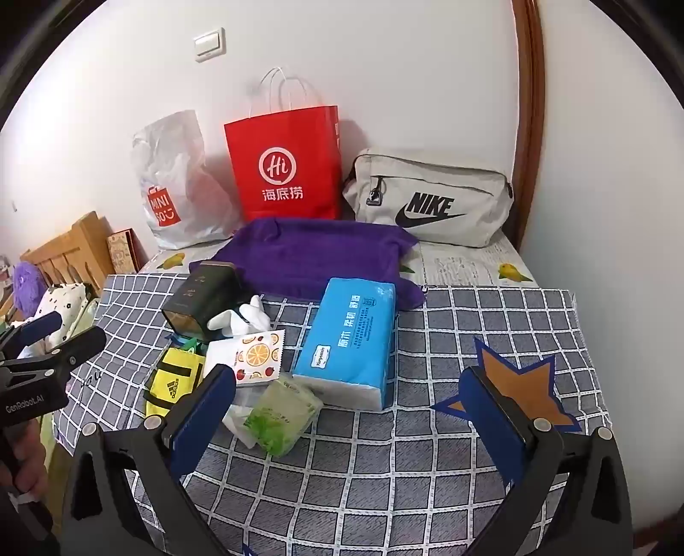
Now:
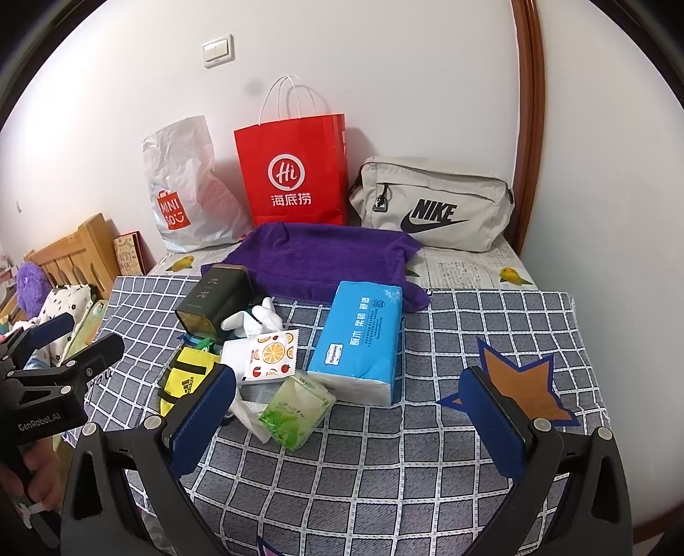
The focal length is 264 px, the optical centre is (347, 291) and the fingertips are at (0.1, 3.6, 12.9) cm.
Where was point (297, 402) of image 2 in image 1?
[282, 407]
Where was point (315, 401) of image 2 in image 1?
[300, 407]
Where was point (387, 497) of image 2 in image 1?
[376, 508]
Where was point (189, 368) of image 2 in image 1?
[175, 370]
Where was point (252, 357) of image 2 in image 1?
[237, 359]
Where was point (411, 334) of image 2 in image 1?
[405, 334]
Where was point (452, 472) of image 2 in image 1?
[447, 482]
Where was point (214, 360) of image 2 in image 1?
[199, 361]
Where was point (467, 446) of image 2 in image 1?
[462, 454]
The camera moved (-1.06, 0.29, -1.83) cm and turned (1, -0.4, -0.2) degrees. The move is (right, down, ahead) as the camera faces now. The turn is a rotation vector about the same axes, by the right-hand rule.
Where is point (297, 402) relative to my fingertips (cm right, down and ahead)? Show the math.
In image 1: (282, 407)
Lens distortion: too large to triangulate
Estimated depth ≈ 24.1 cm
Right of the camera ≈ -4.9 cm
Down from the camera ≈ 10.9 cm
From the fingertips = (right, down, depth) - fingertips = (-4.9, 10.9, 24.1) - (0.1, 3.6, 12.9) = (-5.0, 7.3, 11.2) cm
Between the fingers? no
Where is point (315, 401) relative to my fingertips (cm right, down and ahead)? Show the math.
In image 1: (300, 407)
Lens distortion: too large to triangulate
Estimated depth ≈ 23.8 cm
Right of the camera ≈ -3.1 cm
Down from the camera ≈ 10.7 cm
From the fingertips = (right, down, depth) - fingertips = (-3.1, 10.7, 23.8) - (0.1, 3.6, 12.9) = (-3.2, 7.1, 10.9) cm
Between the fingers? no
